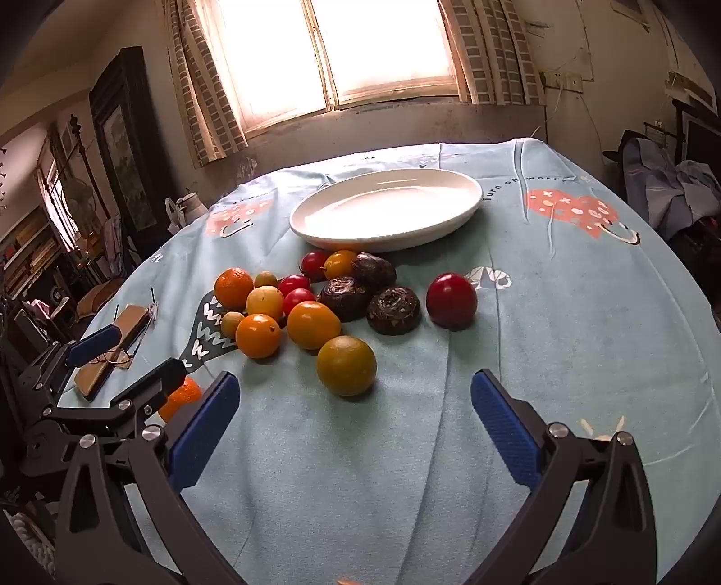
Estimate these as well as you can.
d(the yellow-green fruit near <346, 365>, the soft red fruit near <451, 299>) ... 8.5 centimetres
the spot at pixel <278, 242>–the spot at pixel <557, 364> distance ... 36.1 centimetres
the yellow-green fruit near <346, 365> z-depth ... 16.3 centimetres
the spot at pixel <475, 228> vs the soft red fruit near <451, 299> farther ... The spot at pixel <475, 228>
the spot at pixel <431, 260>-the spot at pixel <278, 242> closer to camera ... The spot at pixel <431, 260>
